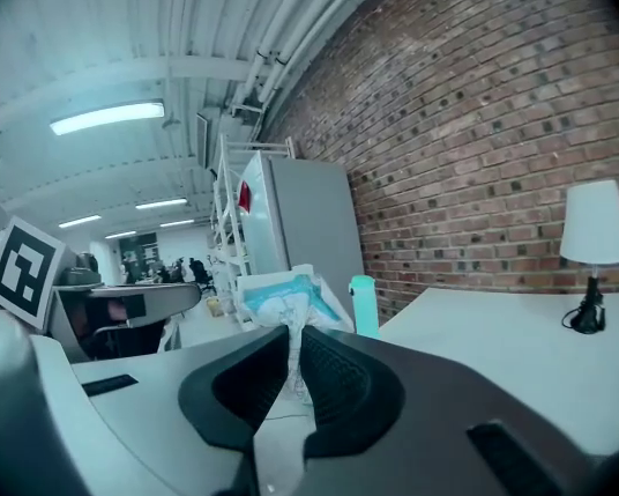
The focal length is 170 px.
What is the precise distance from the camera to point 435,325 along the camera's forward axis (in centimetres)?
49.1

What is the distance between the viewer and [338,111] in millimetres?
993

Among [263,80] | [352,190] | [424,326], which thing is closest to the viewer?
[424,326]

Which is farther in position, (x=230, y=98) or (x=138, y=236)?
(x=138, y=236)

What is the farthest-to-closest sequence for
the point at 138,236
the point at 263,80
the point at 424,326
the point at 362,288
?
the point at 138,236
the point at 263,80
the point at 424,326
the point at 362,288

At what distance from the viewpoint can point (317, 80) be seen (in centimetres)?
105.6

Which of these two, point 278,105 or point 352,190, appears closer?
point 352,190

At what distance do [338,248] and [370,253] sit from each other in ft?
0.863

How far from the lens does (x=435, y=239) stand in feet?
2.374

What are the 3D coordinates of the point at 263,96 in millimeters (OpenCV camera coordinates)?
(-411, -1417, 1284)

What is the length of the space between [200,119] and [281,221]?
186.9cm

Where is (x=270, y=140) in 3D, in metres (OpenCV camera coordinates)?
(-0.459, -1.302, 1.874)

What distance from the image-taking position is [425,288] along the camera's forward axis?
0.800 meters

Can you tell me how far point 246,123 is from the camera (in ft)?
5.585

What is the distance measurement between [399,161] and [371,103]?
39.3cm

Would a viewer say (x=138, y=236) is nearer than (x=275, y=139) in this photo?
No

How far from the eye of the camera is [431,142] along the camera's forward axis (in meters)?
0.628

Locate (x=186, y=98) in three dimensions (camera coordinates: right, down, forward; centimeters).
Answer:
(-135.9, -166.6, 130.9)

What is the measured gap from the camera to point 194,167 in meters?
2.675

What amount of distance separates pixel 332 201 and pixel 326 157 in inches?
19.77

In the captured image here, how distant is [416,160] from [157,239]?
4.959 m

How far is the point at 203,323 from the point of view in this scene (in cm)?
248.0

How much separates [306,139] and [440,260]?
4.323 ft
